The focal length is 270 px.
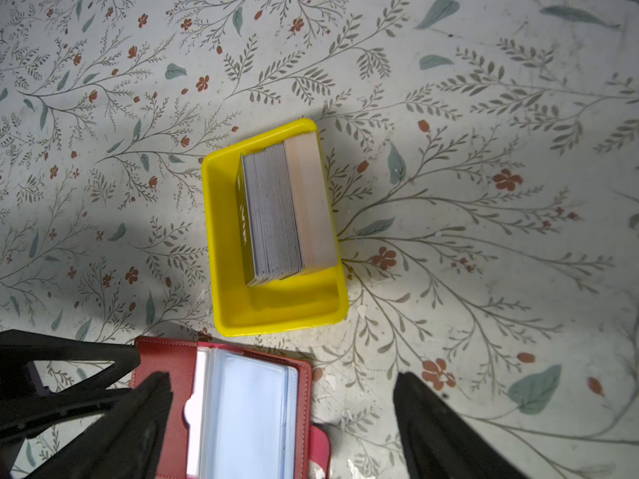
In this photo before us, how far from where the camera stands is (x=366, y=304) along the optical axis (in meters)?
0.202

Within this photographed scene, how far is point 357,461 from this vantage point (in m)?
0.191

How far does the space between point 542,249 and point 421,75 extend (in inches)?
5.49

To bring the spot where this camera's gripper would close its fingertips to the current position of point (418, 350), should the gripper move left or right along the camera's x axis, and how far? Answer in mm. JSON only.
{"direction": "right", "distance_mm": 78}

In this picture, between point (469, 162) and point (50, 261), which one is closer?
point (469, 162)

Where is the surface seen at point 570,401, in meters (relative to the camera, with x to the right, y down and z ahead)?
(0.137, 0.084, 0.172)

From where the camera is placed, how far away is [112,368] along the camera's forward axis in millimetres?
168

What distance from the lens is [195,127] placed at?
0.847 feet

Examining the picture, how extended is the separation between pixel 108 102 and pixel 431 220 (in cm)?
37.8

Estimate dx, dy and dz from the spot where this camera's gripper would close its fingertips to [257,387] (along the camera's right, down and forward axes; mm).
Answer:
(-34, 57, 108)

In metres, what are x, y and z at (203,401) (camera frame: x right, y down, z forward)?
(-0.099, 0.128, 0.217)

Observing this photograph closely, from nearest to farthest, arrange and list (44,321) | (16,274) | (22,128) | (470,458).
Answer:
(470,458) < (44,321) < (16,274) < (22,128)

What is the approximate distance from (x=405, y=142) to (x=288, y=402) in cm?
19.9

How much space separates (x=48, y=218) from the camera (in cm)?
29.4

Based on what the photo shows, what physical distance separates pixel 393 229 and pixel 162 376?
0.167 meters

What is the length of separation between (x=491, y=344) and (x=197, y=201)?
9.87 inches

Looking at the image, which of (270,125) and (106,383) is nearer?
(106,383)

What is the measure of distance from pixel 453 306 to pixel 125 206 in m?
0.317

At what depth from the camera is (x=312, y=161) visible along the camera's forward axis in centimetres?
17.6

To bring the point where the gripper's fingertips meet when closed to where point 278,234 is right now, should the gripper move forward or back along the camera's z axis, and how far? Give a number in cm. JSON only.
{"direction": "forward", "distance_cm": 7.9}

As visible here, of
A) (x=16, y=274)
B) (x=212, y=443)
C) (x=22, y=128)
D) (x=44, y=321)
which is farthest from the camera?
(x=22, y=128)

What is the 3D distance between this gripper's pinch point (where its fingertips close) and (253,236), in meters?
0.101

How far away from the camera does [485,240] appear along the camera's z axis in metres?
0.191

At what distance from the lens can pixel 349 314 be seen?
0.204 metres

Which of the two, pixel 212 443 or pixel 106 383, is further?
pixel 212 443

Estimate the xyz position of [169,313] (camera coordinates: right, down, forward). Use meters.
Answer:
(-0.142, 0.065, 0.238)

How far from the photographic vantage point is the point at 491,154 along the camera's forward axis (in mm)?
197
